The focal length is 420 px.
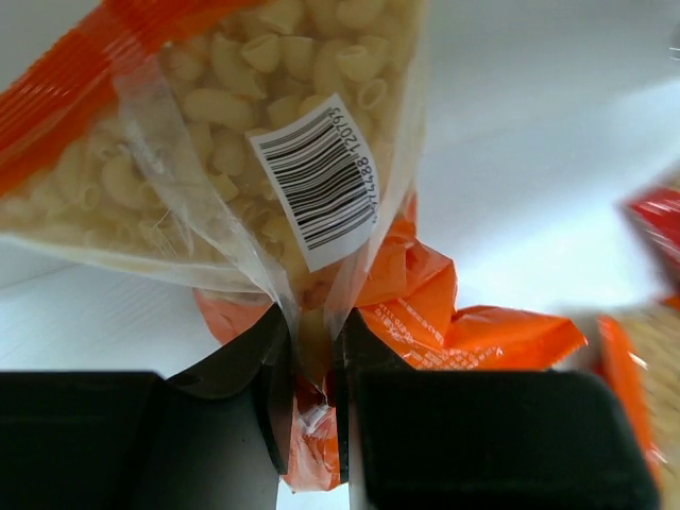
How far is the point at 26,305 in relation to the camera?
0.243 meters

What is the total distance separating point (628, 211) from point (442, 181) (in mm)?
198

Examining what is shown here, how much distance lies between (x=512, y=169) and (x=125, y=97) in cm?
28.1

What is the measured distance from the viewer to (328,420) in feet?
0.422

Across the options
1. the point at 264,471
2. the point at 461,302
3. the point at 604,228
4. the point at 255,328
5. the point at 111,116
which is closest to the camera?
the point at 264,471

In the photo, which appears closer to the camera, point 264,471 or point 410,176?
point 264,471

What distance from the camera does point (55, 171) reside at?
0.735 feet

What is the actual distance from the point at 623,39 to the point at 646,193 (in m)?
0.134

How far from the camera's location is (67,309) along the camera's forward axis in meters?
0.250

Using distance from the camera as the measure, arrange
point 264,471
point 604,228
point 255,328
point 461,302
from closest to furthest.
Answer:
point 264,471, point 255,328, point 461,302, point 604,228

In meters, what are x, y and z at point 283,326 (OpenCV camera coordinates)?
(-0.013, 0.018, 0.113)

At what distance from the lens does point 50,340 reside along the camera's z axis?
249 mm

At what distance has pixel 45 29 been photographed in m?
0.226

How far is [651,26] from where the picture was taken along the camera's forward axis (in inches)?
14.19

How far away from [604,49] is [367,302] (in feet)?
1.120

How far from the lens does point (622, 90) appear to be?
0.360 metres

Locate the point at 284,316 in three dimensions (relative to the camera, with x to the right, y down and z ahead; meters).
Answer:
(-0.014, 0.017, 0.122)

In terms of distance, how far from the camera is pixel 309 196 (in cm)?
19.6

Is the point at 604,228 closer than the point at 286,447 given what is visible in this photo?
No

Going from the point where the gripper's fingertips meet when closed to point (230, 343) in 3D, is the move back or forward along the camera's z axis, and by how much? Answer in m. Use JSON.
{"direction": "back", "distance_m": 0.051}

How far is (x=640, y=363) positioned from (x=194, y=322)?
1.090 feet

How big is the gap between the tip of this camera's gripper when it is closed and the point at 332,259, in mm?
34

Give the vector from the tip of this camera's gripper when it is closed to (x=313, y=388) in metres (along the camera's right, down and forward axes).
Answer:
(0.000, 0.022, -0.026)

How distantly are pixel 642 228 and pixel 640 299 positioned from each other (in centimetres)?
6.9

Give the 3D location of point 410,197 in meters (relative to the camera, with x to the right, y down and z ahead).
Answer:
(0.057, -0.045, 0.300)

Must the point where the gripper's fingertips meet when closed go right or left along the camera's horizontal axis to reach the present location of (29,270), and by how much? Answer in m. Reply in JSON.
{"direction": "left", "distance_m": 0.172}

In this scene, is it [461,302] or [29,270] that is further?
[461,302]
